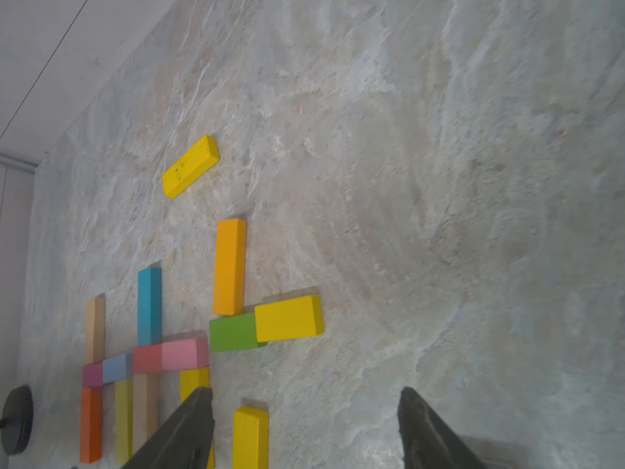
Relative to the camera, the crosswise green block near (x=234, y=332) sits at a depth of 0.24 m.
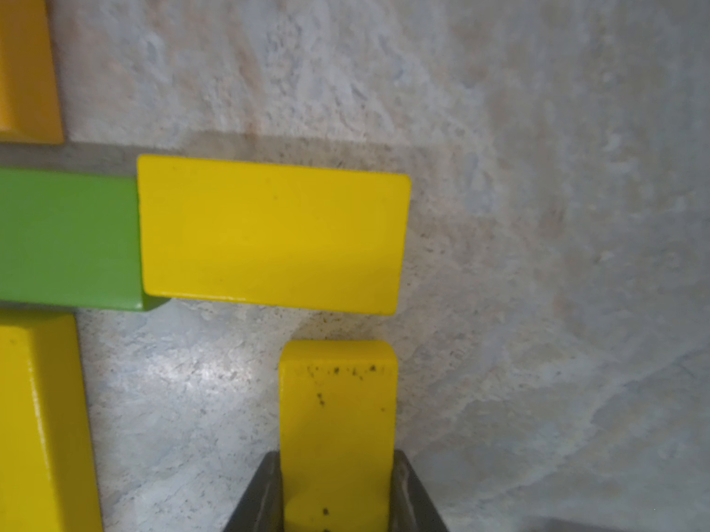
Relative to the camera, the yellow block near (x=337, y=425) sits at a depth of 0.08 m.
